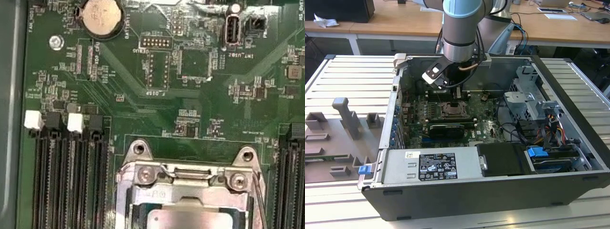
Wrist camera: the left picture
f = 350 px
> Looking at this photo, what's the depth of the spot at pixel (261, 68)?
A) 3.5 inches
B) 7.0 inches
C) 27.5 inches
D) 13.8 inches
B) 7.0 inches
> Report the depth value at the spot at pixel (294, 58).
A) 4.3 inches
B) 11.0 inches
C) 6.9 inches
C) 6.9 inches
> From this vantage point, how far off is the cpu cover @ (126, 218)?
A) 24.2 inches
B) 10.6 inches
C) 7.1 inches
D) 16.0 inches
C) 7.1 inches
